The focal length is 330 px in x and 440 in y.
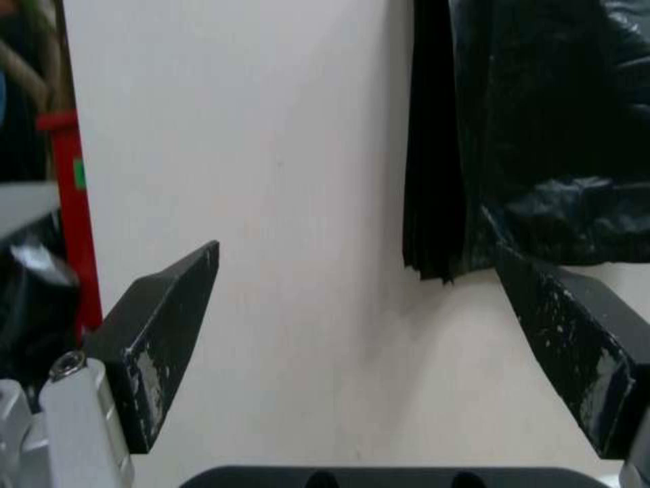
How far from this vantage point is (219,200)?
1.479ft

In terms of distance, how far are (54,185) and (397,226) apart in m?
0.73

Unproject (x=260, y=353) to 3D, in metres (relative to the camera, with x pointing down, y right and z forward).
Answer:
(0.115, -0.094, 0.475)

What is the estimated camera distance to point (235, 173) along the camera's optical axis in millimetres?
445

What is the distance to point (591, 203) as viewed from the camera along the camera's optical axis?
0.37m

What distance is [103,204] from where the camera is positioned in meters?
0.46

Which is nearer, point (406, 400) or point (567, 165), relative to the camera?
point (567, 165)

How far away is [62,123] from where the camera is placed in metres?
0.59

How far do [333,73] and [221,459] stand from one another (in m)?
0.45

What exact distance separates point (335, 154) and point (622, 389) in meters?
0.38

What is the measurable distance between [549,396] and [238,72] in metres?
0.54

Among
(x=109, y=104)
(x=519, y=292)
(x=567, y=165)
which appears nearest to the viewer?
(x=519, y=292)

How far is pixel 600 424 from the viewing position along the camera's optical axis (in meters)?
0.08

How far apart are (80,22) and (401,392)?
57.9 centimetres

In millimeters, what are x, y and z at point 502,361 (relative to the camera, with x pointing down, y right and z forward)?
(120, 245, 456)

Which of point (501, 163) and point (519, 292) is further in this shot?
point (501, 163)

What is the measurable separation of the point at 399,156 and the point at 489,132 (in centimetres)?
10.7

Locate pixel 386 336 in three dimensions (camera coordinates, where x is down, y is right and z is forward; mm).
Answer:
(94, 84, 461)

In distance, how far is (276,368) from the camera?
47.6 cm

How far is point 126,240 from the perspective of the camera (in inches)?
18.35

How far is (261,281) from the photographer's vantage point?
0.46 metres

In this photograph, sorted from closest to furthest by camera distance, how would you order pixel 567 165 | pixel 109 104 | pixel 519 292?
pixel 519 292 → pixel 567 165 → pixel 109 104

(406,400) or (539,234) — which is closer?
(539,234)
